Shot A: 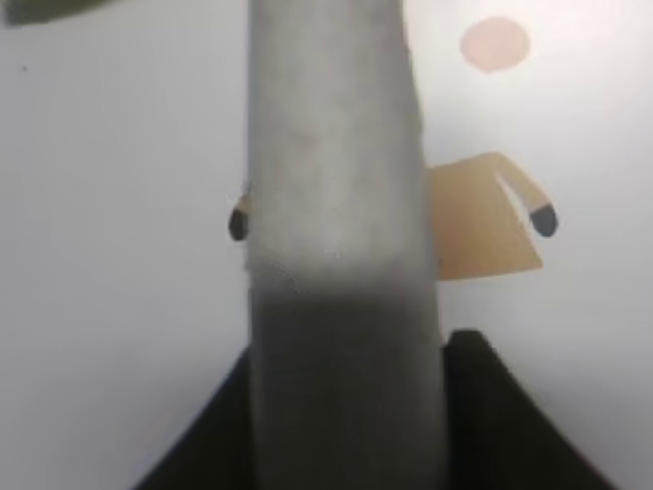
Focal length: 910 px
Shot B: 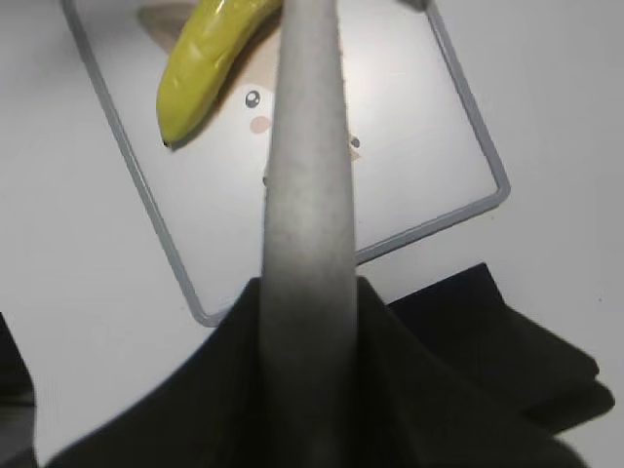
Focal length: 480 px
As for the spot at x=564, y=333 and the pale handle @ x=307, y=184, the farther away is the spot at x=564, y=333.
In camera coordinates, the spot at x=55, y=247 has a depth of 33.4 centimeters.
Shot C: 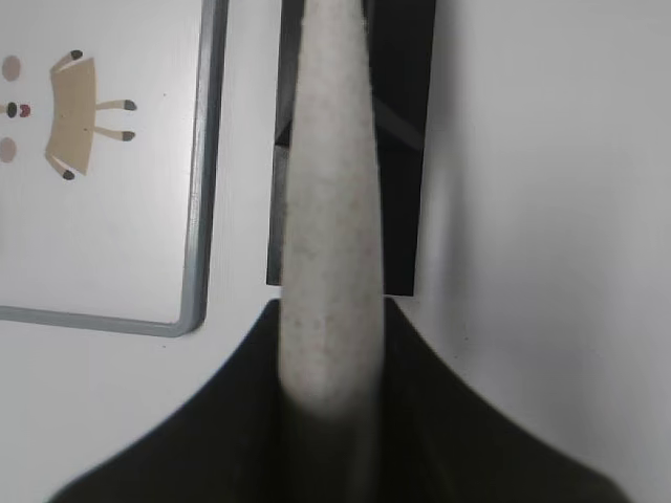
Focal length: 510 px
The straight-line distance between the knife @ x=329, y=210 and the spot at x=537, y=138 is 21.1 centimeters.
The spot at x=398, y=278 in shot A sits 8.3 centimeters from the camera.
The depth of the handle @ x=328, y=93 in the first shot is 8.6 centimeters.
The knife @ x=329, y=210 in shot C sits 8.3 centimeters from the camera.
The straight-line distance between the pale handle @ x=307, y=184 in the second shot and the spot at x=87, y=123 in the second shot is 29.0 centimeters.
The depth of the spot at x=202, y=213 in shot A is 19.5 centimeters.
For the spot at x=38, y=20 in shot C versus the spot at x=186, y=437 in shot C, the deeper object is the spot at x=38, y=20 in shot C.
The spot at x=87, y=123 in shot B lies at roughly 32.6 centimeters from the camera.
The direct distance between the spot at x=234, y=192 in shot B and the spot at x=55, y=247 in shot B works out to 13.3 centimeters.
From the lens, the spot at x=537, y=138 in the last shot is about 26.2 centimeters away.
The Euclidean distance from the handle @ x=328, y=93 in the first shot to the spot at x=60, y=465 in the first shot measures 14.9 centimeters.
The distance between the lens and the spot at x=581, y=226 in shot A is 17.9 centimeters.
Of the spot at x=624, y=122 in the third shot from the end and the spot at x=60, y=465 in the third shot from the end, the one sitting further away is the spot at x=60, y=465 in the third shot from the end.
